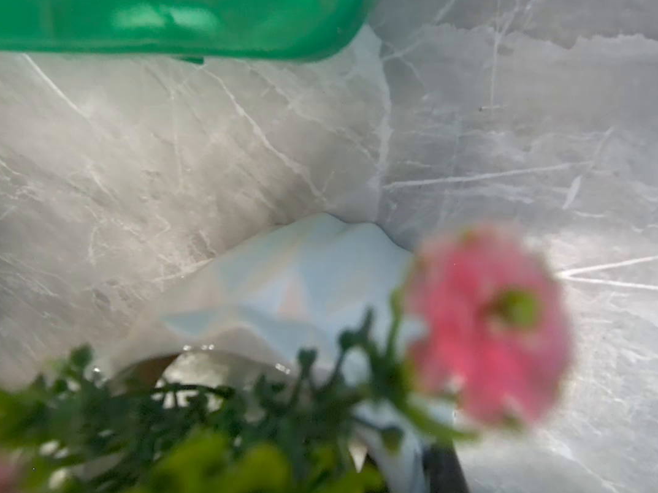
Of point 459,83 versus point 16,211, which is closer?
point 459,83

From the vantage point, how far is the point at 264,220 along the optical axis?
162 millimetres

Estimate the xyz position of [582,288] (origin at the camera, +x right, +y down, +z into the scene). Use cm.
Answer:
(9.1, 1.4, 13.4)

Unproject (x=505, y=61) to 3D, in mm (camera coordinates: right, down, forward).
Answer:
(57, -56, 123)

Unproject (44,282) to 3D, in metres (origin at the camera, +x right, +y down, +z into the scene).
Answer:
(-0.113, 0.013, 0.198)

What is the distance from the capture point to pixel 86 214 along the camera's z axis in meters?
0.18

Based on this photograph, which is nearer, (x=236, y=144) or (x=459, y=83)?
(x=459, y=83)

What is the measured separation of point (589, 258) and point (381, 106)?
8.8 cm

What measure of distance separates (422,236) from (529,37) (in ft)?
0.23

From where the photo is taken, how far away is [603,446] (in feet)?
0.48

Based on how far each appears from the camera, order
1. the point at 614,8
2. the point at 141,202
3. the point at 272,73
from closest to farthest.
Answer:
the point at 614,8, the point at 272,73, the point at 141,202

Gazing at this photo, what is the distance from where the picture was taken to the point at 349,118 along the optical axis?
0.469 feet

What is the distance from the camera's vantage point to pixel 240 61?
150mm

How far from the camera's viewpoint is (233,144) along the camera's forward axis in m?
0.16

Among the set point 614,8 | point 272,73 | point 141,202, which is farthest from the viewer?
point 141,202

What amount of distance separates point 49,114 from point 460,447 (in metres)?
0.20

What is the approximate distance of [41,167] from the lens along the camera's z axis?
184 mm

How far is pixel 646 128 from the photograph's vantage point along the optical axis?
0.12m

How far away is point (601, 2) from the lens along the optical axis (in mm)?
110

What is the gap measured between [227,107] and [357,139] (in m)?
0.05

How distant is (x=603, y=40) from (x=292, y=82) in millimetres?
103

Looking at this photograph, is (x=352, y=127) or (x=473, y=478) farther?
(x=473, y=478)

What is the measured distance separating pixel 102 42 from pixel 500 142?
0.11 m
